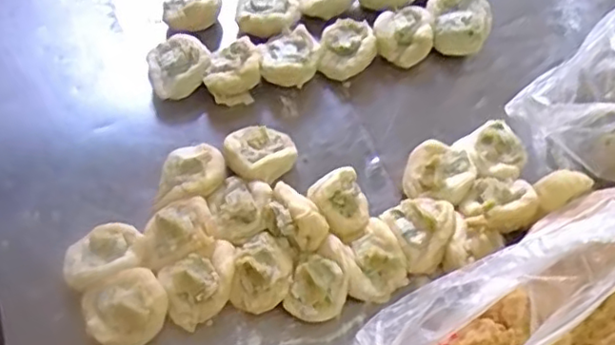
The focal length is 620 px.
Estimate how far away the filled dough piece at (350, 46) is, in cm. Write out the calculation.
Edge pixels: (344, 18), (343, 82)
True span ≈ 5.1 cm
Apparent span = sqrt((344 - 343)^2 + (82 - 18)^2) = 64 px
Distance from the camera = focal length * true span / apparent span = 620 * 5.1 / 64 = 49.4 cm
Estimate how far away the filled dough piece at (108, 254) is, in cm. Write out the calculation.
Edge pixels: (62, 274), (144, 236)
True span ≈ 6.1 cm
Apparent span = sqrt((144 - 62)^2 + (274 - 236)^2) = 90 px
Distance from the camera = focal length * true span / apparent span = 620 * 6.1 / 90 = 42.0 cm
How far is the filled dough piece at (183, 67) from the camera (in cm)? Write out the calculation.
Edge pixels: (179, 34), (179, 101)
True span ≈ 5.3 cm
Apparent span = 101 - 34 = 67 px
Distance from the camera = focal length * true span / apparent span = 620 * 5.3 / 67 = 49.0 cm
